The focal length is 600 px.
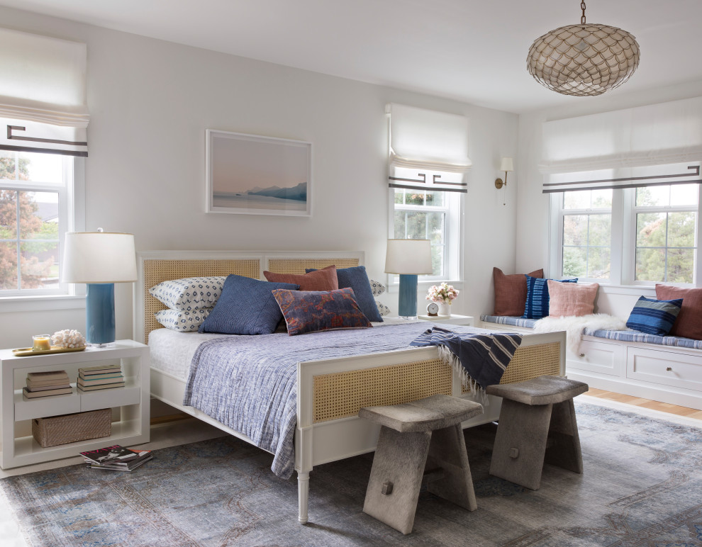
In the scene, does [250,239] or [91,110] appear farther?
[250,239]

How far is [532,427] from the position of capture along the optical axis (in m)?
2.90

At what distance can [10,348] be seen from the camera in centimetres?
350

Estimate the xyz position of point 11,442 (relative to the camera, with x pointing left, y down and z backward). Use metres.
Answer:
(1.69, 0.84, -3.02)

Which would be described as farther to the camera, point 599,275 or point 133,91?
point 599,275

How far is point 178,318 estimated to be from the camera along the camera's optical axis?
141 inches

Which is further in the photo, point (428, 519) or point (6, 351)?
point (6, 351)

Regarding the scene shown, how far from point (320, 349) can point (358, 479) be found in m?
0.66

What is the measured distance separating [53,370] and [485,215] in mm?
4110

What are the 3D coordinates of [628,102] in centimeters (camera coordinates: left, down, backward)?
(-241, -149, -525)

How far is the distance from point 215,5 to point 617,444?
11.2ft

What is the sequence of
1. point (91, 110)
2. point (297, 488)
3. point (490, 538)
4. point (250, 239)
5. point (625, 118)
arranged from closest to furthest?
point (490, 538) → point (297, 488) → point (91, 110) → point (250, 239) → point (625, 118)

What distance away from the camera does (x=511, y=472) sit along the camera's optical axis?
2.94 metres

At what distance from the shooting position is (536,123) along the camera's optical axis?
5977mm

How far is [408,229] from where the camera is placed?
5426 millimetres

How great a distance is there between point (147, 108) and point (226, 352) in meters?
1.87

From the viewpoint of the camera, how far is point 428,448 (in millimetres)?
2461

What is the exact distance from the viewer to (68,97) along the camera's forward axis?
357cm

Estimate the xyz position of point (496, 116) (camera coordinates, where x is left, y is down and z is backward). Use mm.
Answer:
(-1438, -1550, -5961)

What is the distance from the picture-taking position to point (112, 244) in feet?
11.0

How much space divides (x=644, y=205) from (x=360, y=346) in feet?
11.4

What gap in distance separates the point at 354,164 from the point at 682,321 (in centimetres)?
283

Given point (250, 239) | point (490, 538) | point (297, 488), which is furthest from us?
point (250, 239)
